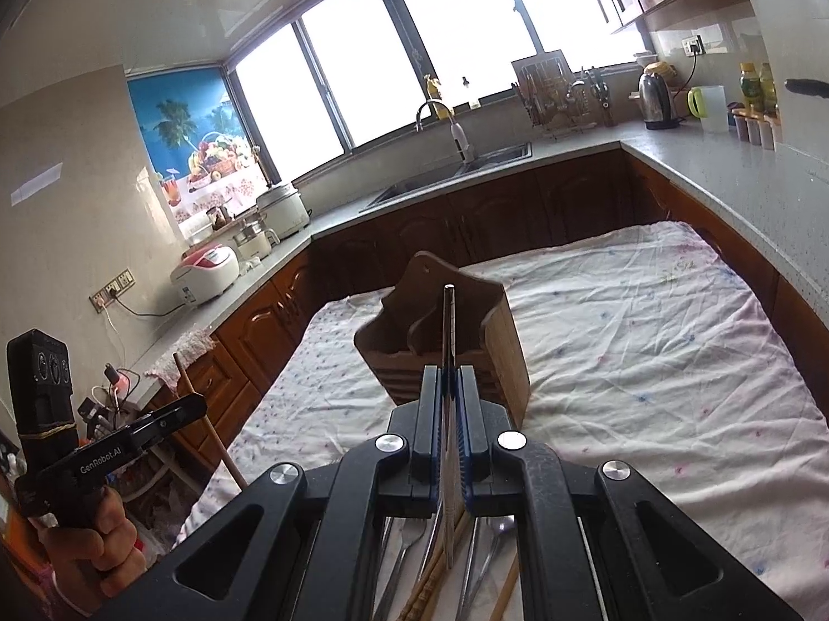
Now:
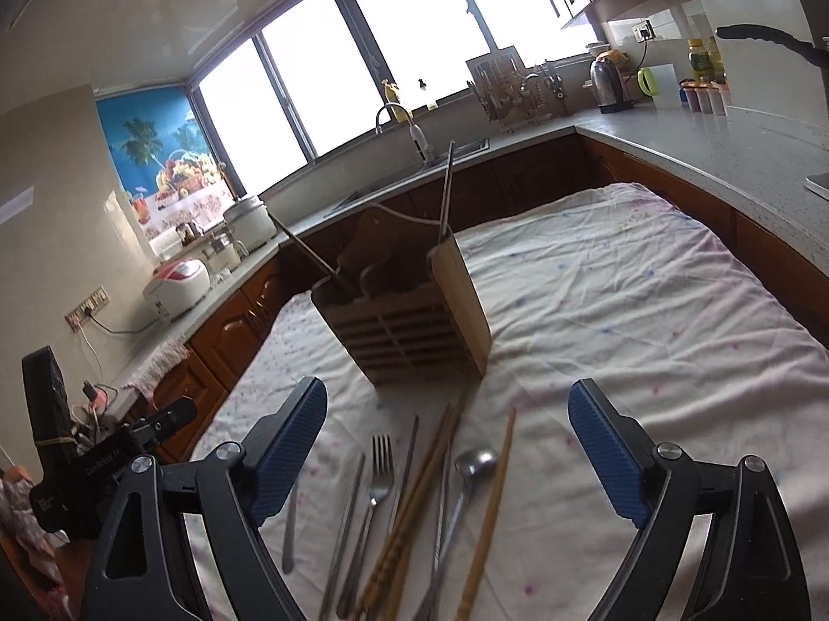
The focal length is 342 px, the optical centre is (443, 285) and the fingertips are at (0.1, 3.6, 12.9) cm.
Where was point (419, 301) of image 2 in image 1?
[466, 364]
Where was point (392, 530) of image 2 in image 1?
[423, 575]
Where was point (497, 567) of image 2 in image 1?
[515, 616]
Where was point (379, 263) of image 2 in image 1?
[427, 315]
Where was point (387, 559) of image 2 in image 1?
[417, 600]
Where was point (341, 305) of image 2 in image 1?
[384, 353]
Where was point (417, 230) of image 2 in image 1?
[468, 284]
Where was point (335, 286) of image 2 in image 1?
[380, 333]
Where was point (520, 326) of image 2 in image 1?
[559, 380]
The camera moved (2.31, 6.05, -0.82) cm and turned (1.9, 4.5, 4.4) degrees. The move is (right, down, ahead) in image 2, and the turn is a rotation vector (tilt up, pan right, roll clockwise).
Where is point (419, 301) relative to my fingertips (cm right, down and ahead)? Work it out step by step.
In image 1: (466, 364)
Lens distortion: small
Without the rotation = (466, 364) rotated by (-1.9, -4.5, -4.4) degrees = (446, 375)
Parallax in y = 375 - 301 = 74 px
Pixels from centre = 375 - 285 = 90 px
Depth = (focal length · move down - pixels from centre · move ahead) / parallax = (342 · 6.05 - 90 · (-0.82)) / 74 = (2069.1 - (-73.8)) / 74 = 2142.9 / 74 = 29.0 cm
Right of the camera = (x - centre x) · depth / focal length = (419 - 443) · 29.0 / 342 = -2.0 cm
Down from the camera = (y - centre y) · depth / focal length = (301 - 285) · 29.0 / 342 = 1.4 cm
From the fingertips = (right, down, depth) - fingertips = (-2.0, 1.4, 29.0) - (0.1, 3.6, 12.9) = (-2.1, -2.2, 16.1) cm
If I closed now, would that point be between the fingertips? no
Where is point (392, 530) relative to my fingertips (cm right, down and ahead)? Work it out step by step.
In image 1: (423, 575)
Lens distortion: too large to triangulate
Depth ≈ 19.4 cm
Right of the camera ≈ -3.6 cm
Down from the camera ≈ 17.4 cm
From the fingertips = (right, down, depth) - fingertips = (-3.6, 17.4, 19.4) - (0.1, 3.6, 12.9) = (-3.7, 13.8, 6.5) cm
If I closed now, would that point be between the fingertips? no
